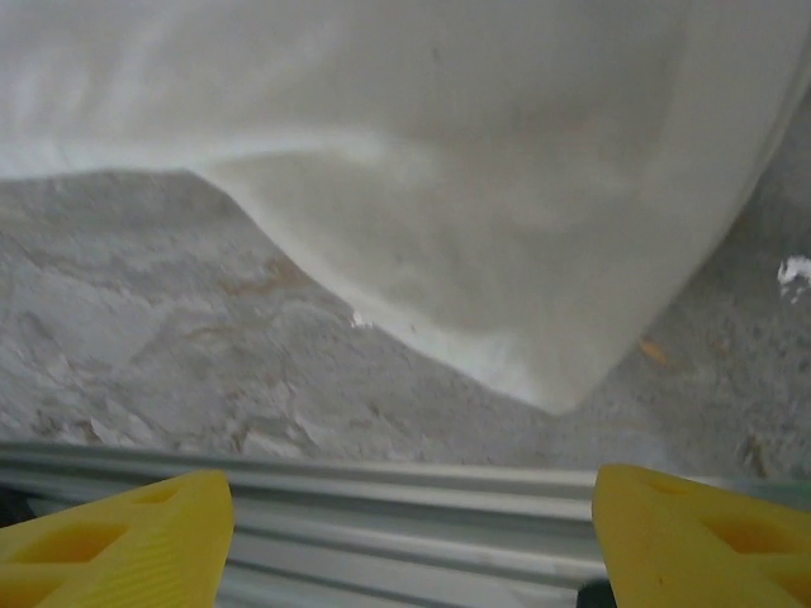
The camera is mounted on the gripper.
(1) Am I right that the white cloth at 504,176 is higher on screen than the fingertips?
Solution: Yes
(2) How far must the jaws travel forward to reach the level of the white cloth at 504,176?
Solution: 0.064 m
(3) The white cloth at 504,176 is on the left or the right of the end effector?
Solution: Right
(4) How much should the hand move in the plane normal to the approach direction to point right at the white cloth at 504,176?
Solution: Right by 0.025 m and up by 0.047 m
